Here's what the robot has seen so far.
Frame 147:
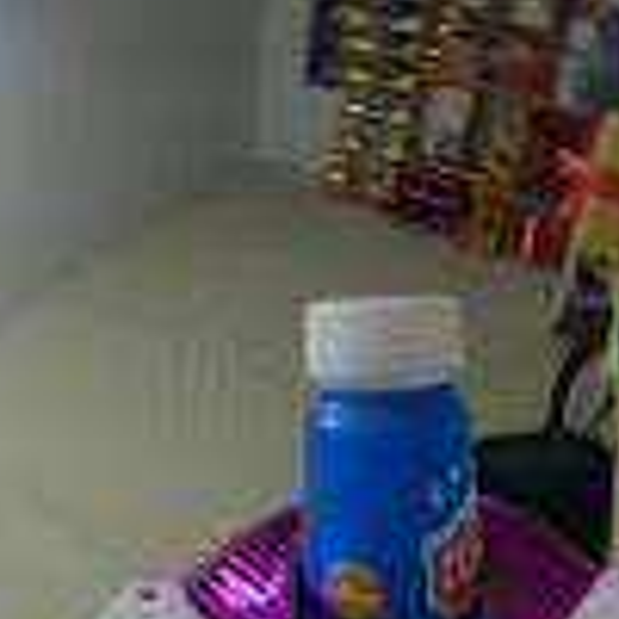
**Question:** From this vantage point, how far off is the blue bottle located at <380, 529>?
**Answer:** 0.3 ft

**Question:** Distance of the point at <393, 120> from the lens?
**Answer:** 10.5 ft

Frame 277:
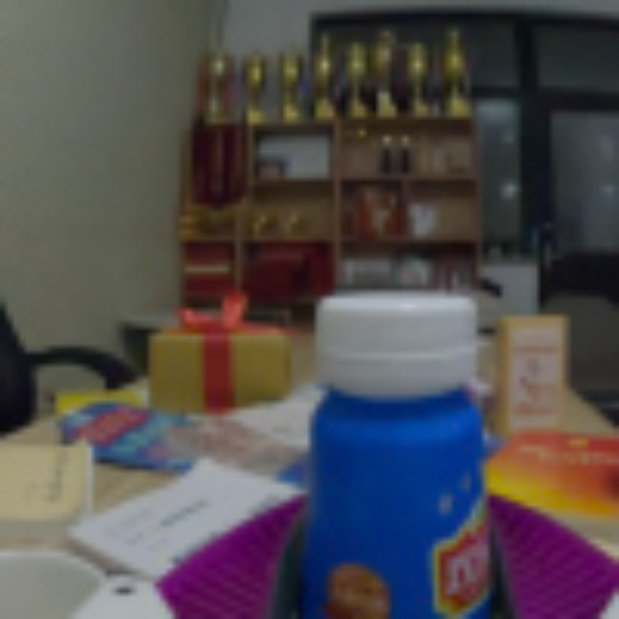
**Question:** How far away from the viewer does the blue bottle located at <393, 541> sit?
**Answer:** 0.3 ft

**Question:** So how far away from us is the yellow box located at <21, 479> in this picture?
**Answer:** 1.4 ft

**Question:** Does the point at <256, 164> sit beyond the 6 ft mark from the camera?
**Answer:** yes

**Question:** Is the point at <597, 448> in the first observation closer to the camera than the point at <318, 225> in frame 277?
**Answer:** yes

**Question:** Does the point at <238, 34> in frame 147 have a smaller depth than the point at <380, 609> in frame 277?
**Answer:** no

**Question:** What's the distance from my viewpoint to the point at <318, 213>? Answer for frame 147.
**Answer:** 11.3 ft

